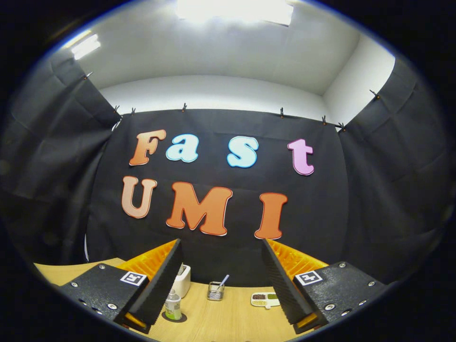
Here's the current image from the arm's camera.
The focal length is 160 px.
Q: Which of point (217, 171) and point (133, 88) is the camera farther from?
A: Of point (217, 171) and point (133, 88), the one farther from the camera is point (133, 88).
Q: Which of point (139, 81) and point (224, 62) is the camera farther from?
A: Of point (139, 81) and point (224, 62), the one farther from the camera is point (139, 81).
Q: Now find how far point (276, 102) is from point (139, 81).
A: The distance of point (139, 81) from point (276, 102) is about 2.36 m.
Q: How far back from the lens is point (182, 84)?
A: In camera coordinates, point (182, 84) has a depth of 1.88 m.
Q: I want to know how far point (276, 102) is from the camera.
A: The camera is separated from point (276, 102) by 1.78 m.
Q: Estimate the true distance between point (224, 62) and point (133, 88).
A: In the real scene, point (224, 62) and point (133, 88) are separated by 1.59 m, point to point.
